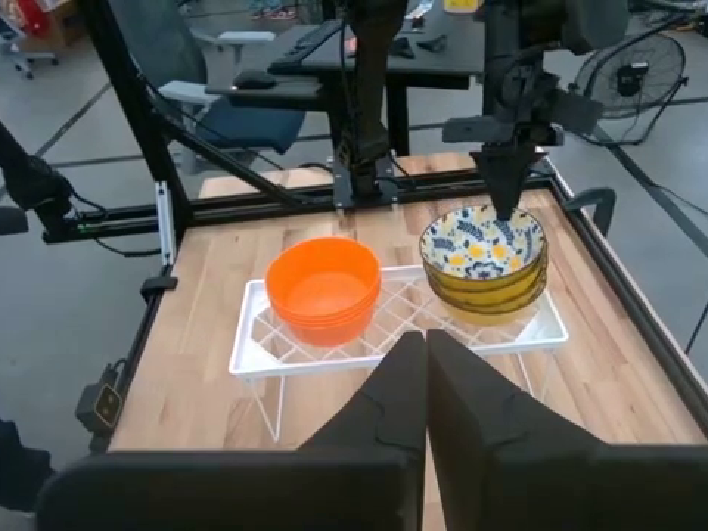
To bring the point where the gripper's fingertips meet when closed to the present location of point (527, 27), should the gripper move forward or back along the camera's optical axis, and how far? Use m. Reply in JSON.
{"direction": "forward", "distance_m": 0.308}

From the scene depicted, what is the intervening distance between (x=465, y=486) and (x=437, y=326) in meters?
0.46

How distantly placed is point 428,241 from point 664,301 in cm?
165.3

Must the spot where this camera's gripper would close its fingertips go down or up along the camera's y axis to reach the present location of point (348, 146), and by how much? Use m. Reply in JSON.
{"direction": "up", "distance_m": 0.228}

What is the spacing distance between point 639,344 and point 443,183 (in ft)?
1.56

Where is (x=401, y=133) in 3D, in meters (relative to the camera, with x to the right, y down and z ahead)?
(0.128, -0.345, 1.249)

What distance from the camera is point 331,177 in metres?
1.02

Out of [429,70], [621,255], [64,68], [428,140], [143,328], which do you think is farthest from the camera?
[64,68]

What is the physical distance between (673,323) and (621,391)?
4.402 feet

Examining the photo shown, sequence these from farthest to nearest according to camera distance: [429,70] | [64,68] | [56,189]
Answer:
1. [64,68]
2. [429,70]
3. [56,189]

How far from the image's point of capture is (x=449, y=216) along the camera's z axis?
512 millimetres

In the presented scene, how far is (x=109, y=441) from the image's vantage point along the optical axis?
62.2 centimetres

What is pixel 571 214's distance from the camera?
84.0 centimetres

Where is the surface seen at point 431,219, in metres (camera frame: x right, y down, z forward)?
(0.148, -0.088, 0.897)

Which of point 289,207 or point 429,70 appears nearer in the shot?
point 289,207

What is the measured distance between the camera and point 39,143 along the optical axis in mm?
3448

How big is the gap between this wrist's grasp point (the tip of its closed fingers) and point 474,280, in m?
0.34

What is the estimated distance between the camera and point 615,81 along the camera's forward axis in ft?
8.30

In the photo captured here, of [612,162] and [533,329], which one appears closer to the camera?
[533,329]

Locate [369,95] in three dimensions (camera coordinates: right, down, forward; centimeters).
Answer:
(2.6, -26.9, 75.7)

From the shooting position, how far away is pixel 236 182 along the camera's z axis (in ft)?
3.37

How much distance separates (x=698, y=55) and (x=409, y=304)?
13.977 ft

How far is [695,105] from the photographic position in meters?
2.89

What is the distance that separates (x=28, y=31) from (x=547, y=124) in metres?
5.45

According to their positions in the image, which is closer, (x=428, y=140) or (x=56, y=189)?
(x=56, y=189)

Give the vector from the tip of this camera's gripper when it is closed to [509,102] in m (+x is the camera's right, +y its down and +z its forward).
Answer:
(0.132, -0.175, 0.342)

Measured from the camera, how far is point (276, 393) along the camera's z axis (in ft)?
2.12
